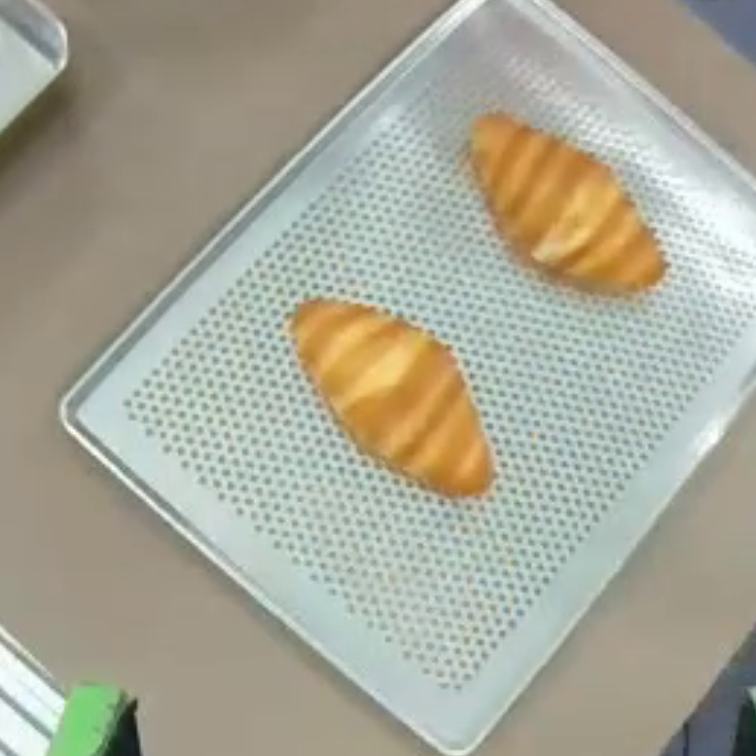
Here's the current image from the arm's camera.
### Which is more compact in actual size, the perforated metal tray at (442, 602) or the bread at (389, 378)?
bread

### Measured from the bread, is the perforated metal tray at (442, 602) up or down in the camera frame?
down

